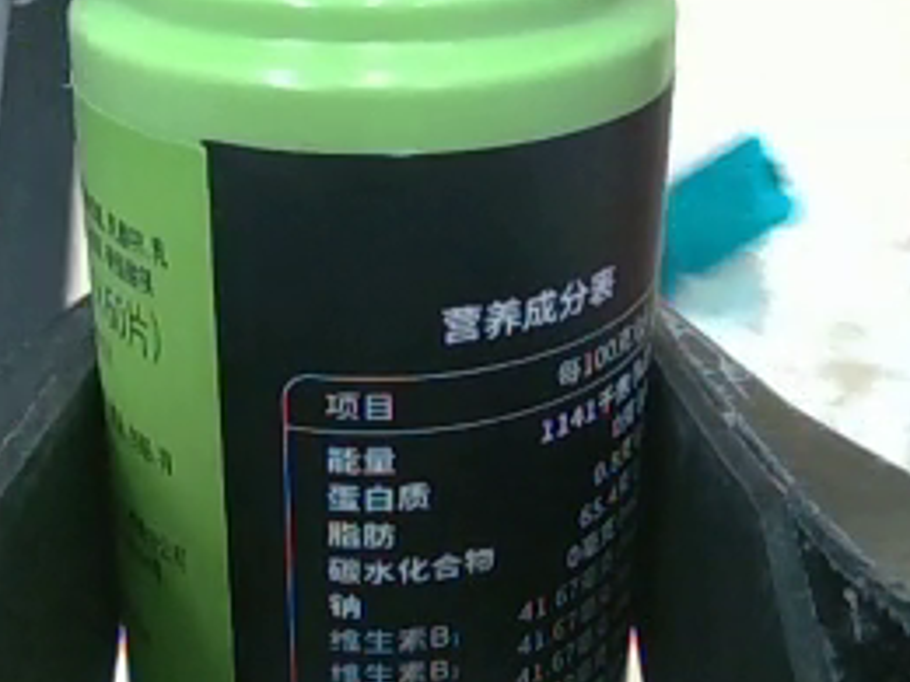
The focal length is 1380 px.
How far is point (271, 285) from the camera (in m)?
0.097
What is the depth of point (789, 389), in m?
0.388
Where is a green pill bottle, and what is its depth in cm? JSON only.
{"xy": [372, 26], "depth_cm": 9.2}
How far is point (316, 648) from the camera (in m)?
0.108
